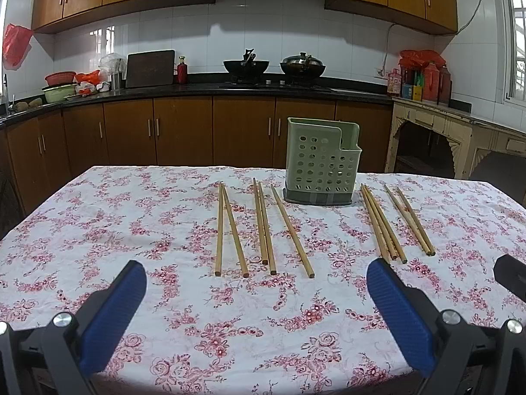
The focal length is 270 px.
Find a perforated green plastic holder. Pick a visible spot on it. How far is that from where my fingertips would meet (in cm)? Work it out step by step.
Where the fingertips would meet: at (257, 258), depth: about 13.1 cm
Perforated green plastic holder: at (322, 157), depth: about 44.3 cm
Forward = object depth - fingertip depth = 44.3 - 13.1 = 31.2 cm
Right of the fingertips: about 11.1 cm
Down from the fingertips: about -8.8 cm
Distance = sqrt(forward^2 + right^2 + down^2) = sqrt(31.2^2 + 11.1^2 + (-8.8)^2) = 34.3 cm
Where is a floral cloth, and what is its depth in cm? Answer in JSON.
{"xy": [286, 349], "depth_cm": 21.0}
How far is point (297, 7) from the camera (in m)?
1.775
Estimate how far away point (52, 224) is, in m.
0.357
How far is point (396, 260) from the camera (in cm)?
32.7
